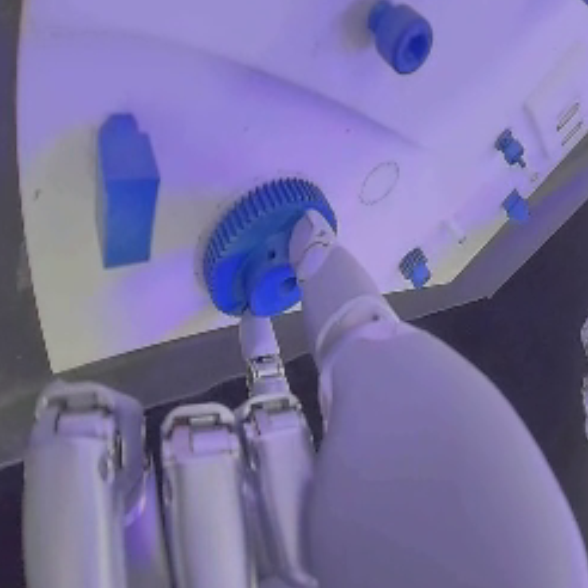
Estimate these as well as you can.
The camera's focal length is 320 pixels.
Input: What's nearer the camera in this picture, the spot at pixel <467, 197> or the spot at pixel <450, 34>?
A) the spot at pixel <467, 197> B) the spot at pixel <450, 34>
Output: B)
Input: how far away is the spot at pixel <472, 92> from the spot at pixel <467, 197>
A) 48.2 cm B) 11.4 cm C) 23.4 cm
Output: B)
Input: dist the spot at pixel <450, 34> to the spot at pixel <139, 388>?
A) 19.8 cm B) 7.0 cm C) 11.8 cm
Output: A)
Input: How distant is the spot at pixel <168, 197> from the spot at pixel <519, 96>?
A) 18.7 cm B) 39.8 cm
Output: A)
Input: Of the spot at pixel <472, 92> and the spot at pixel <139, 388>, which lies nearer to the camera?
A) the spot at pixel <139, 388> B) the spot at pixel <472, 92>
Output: B)
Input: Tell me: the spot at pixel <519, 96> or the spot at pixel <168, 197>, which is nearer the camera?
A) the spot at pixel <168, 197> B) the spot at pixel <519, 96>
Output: A)
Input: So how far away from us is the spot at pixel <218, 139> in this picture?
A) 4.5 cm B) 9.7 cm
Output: B)
